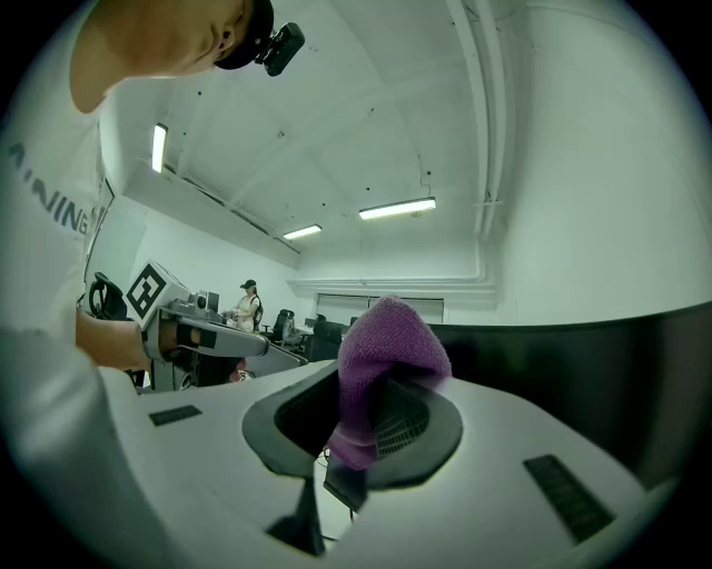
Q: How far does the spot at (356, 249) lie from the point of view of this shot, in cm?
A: 440.1
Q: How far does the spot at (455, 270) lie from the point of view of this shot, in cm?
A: 303.8
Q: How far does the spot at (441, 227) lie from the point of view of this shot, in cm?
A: 325.6
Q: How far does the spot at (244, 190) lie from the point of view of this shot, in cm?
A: 286.8
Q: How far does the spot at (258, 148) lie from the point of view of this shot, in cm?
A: 205.2
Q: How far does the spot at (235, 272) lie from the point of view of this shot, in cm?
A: 379.0
